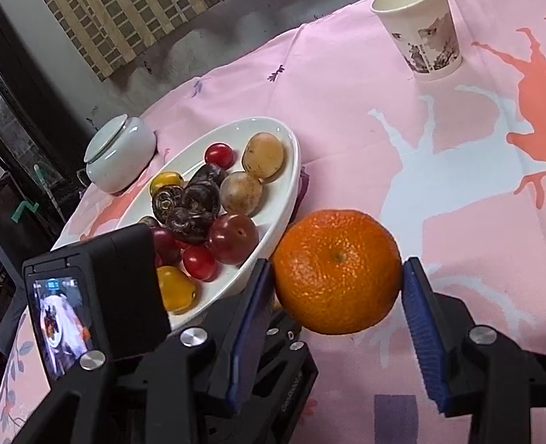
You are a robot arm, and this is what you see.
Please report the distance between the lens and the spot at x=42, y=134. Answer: Roughly 130.5 centimeters.
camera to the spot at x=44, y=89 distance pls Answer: The camera is 131.0 centimeters from the spot at x=44, y=89.
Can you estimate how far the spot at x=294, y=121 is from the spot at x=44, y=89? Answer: Looks like 149.1 centimeters.
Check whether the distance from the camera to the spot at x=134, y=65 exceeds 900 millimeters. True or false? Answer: true
